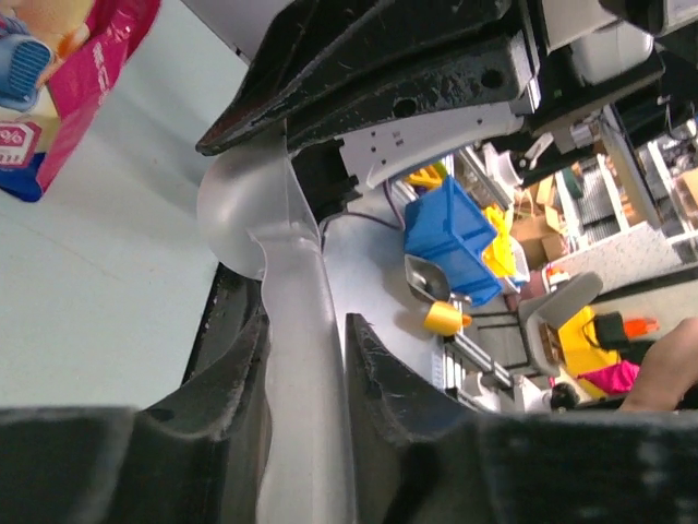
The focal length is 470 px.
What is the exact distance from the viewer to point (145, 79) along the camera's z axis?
1.801 ft

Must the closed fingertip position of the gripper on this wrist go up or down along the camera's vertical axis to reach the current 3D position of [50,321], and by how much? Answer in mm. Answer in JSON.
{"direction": "down", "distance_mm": 32}

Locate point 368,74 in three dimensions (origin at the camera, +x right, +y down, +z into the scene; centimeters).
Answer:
(0.7, -7.0, 17.6)

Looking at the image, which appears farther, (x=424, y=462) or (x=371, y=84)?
(x=371, y=84)

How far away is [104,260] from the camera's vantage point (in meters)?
0.434

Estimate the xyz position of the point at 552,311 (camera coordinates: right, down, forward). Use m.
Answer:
(1.145, 0.281, 2.729)

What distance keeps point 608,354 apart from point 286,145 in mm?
3724

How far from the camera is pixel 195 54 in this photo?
2.083ft

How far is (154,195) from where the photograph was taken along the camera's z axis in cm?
50.5

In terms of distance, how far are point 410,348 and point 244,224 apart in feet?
2.217

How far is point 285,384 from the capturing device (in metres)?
0.129

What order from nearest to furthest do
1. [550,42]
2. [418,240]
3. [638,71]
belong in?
[550,42]
[638,71]
[418,240]

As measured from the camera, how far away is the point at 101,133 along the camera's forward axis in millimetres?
478

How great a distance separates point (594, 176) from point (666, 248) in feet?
3.467

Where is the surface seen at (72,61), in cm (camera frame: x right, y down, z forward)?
(-17.8, -12.9, 28.8)

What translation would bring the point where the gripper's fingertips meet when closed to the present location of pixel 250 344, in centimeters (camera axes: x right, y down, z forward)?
(-1.1, 0.1, -4.0)

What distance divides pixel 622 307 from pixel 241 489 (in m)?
4.070

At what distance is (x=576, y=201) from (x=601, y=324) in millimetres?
1370

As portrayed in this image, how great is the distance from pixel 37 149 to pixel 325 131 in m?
0.279

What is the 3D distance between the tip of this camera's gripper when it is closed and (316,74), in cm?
9.0

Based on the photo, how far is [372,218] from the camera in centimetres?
86.4

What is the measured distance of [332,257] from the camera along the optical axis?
0.726 meters

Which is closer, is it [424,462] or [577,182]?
[424,462]

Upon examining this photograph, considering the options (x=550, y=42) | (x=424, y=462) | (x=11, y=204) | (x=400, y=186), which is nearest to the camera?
(x=424, y=462)

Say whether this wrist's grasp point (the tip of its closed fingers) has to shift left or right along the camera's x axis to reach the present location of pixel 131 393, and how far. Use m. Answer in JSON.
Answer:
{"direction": "left", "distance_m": 0.187}

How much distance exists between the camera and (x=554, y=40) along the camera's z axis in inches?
6.82

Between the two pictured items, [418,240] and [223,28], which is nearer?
[223,28]
